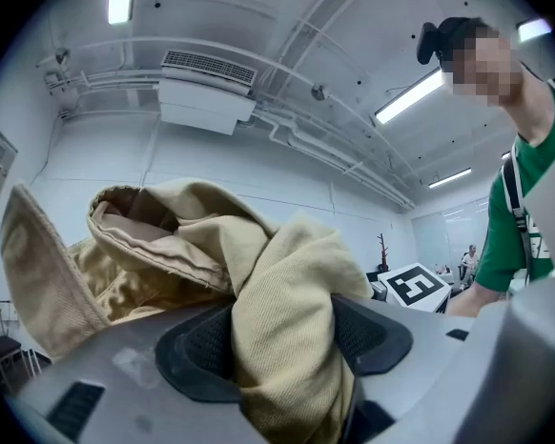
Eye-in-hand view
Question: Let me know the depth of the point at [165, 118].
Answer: 1.17 m

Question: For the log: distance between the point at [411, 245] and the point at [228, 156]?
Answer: 5.46 m

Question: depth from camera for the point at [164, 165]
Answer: 1.30 m

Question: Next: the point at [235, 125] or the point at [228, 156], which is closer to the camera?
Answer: The point at [235, 125]

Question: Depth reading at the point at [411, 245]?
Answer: 3.54 m

